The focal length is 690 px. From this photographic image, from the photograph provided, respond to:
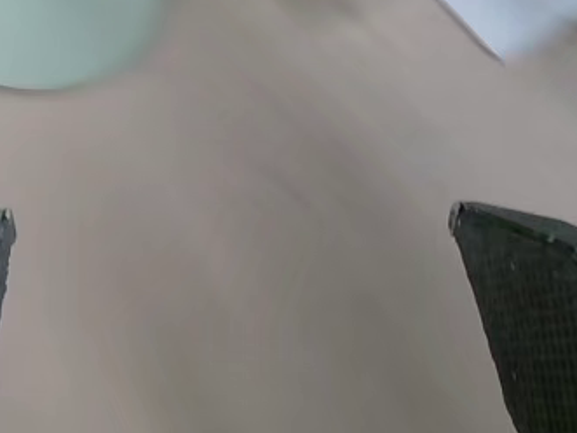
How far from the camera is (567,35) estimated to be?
0.28m

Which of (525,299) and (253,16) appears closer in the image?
(525,299)

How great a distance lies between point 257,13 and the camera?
0.24 meters

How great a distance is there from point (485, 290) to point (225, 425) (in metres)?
0.10

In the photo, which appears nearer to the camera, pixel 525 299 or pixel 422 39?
pixel 525 299

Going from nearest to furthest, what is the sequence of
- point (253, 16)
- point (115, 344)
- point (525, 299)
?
point (525, 299) < point (115, 344) < point (253, 16)

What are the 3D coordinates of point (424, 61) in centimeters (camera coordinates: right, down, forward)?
(4.8, -5.6, 25.3)

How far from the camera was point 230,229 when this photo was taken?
20.2 cm

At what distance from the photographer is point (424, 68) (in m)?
0.25

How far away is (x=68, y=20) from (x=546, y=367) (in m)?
0.16

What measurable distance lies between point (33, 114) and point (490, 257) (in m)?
0.15

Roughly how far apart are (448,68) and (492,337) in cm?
17.5

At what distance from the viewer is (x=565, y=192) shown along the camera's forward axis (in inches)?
9.39

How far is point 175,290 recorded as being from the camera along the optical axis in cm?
18.9

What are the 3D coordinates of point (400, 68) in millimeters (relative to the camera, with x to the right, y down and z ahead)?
(39, -53, 249)

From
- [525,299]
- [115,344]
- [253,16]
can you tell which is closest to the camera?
[525,299]

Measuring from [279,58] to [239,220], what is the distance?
66mm

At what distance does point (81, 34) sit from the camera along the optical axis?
0.19m

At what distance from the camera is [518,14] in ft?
0.91

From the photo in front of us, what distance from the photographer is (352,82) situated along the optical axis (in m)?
0.24

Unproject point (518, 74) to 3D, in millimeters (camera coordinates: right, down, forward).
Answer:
(84, -52, 261)

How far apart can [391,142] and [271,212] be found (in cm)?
5.2
